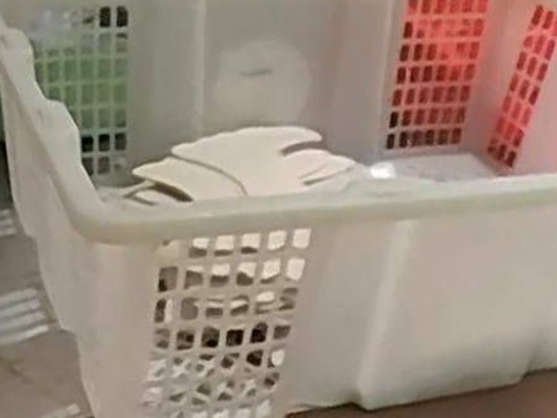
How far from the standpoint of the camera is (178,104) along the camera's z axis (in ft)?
2.598

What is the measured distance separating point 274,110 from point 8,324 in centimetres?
31.2

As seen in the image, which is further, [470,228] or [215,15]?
[215,15]

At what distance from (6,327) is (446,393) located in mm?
280

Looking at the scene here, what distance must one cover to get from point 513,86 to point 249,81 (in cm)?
24.0

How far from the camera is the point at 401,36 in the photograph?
84.9 centimetres

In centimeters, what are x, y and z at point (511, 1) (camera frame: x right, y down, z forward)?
(19.6, -17.6, 87.0)

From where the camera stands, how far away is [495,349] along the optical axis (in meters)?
0.604

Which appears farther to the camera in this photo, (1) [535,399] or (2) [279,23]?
(2) [279,23]

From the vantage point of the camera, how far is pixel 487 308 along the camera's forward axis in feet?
1.873

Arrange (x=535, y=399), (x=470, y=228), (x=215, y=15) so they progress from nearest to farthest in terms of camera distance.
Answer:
(x=470, y=228) < (x=535, y=399) < (x=215, y=15)

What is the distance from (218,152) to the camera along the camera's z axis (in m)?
0.775

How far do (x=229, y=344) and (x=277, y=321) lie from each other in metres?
0.028

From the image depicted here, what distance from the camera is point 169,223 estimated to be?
17.69 inches

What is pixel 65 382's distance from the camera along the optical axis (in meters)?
0.580

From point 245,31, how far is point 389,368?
1.045ft

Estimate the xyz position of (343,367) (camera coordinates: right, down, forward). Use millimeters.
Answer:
(36, 90, 564)

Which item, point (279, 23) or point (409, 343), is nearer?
point (409, 343)

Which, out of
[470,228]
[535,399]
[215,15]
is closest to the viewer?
[470,228]

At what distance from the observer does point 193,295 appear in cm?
48.5

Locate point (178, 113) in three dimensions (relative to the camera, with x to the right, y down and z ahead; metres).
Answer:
(-0.082, -0.077, 0.798)

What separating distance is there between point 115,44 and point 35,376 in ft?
0.925

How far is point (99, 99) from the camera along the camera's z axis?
76.9cm
